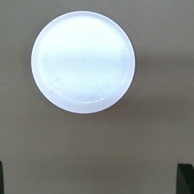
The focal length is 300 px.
### Do you know how wide the pale pink plate @ (83, 62) is? Report lengths in inches.
Around 7.3 inches across.

